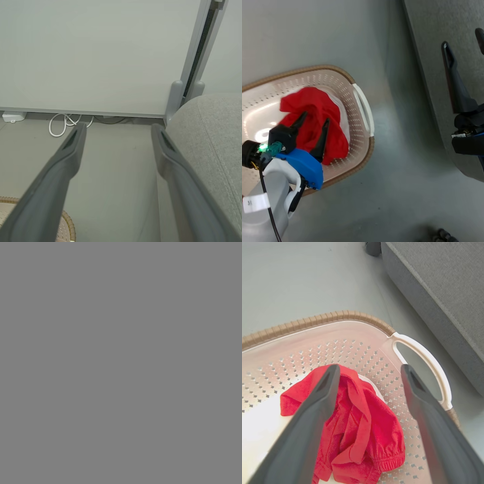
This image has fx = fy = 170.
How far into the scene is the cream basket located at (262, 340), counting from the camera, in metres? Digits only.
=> 0.171
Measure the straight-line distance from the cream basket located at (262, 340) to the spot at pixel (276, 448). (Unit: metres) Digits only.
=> 0.141
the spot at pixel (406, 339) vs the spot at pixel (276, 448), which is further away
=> spot at pixel (406, 339)
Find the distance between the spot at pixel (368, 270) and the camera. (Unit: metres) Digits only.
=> 0.482
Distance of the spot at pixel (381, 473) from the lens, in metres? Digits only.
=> 0.236
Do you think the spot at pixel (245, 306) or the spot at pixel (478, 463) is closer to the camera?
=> spot at pixel (478, 463)
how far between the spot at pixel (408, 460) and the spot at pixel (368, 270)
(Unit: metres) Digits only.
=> 0.490
